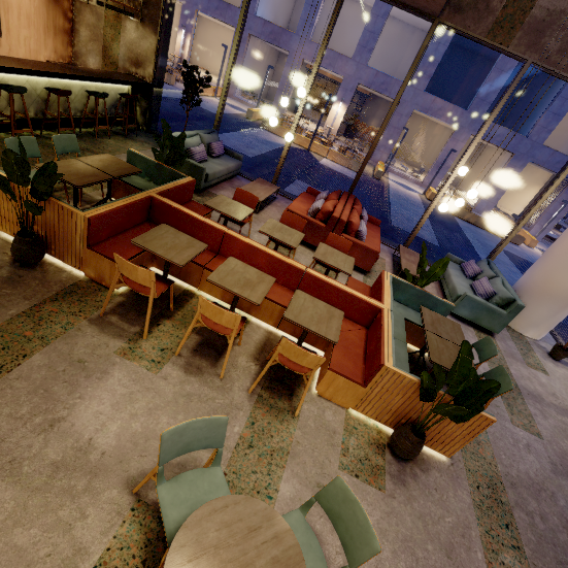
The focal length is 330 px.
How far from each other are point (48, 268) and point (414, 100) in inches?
948

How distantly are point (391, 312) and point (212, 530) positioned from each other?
3.36 meters

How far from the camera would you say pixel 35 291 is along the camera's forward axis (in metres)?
3.50

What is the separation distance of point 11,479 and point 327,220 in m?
6.17

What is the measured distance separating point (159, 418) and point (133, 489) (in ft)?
1.99

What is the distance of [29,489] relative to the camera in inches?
84.6

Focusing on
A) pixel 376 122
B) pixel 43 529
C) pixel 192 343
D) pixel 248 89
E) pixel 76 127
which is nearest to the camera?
pixel 43 529

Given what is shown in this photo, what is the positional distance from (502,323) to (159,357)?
661cm

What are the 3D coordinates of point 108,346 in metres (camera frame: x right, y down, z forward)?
(-1.78, 0.64, 3.28)

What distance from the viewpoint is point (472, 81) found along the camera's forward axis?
2707 cm

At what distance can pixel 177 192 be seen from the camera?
517cm

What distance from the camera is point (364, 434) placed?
11.8 ft

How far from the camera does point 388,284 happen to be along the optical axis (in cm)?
510

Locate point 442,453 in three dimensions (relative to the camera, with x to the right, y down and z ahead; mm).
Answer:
(1803, 1931, 3738)

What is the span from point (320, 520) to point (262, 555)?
121 centimetres

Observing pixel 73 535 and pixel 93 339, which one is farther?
pixel 93 339

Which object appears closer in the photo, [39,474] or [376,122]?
[39,474]

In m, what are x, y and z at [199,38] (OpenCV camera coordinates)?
(-7.70, -22.16, 30.53)

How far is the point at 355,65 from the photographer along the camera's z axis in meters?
21.8

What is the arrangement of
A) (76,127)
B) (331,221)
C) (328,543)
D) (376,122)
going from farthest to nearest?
(376,122) → (76,127) → (331,221) → (328,543)

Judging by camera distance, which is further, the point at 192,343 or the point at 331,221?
the point at 331,221

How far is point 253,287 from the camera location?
3719mm

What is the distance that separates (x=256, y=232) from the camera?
266 inches
